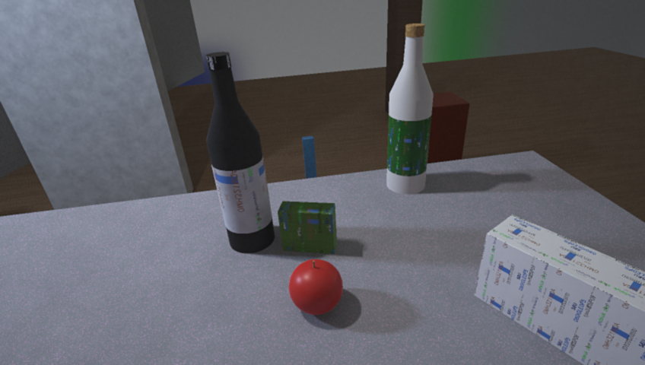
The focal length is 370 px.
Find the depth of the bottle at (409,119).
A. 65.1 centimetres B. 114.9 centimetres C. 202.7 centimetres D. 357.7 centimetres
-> A.
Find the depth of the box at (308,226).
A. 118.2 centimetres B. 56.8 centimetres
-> B.
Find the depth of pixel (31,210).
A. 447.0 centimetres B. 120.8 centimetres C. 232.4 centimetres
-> C.
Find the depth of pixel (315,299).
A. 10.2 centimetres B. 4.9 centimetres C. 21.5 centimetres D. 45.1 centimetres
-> D.
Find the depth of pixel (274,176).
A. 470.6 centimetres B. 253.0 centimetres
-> B.
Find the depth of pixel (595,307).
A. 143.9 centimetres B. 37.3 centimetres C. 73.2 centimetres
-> B.
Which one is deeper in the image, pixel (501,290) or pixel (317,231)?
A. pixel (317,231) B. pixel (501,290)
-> A.
